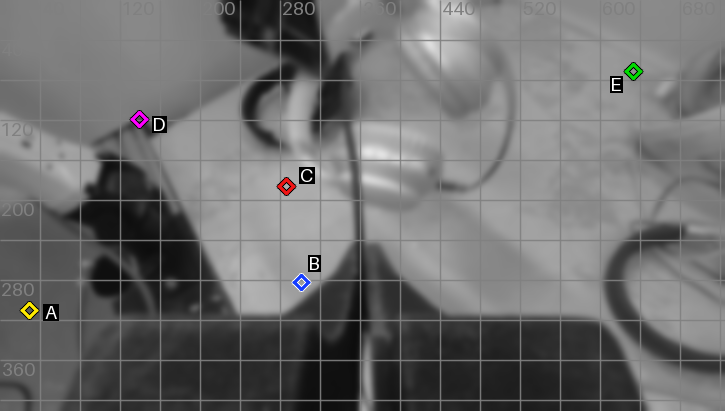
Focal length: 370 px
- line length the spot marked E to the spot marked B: 588 mm
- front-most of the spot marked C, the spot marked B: The spot marked B
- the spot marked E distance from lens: 566 mm
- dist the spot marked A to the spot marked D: 370 mm
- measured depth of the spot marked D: 705 mm
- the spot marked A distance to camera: 512 mm
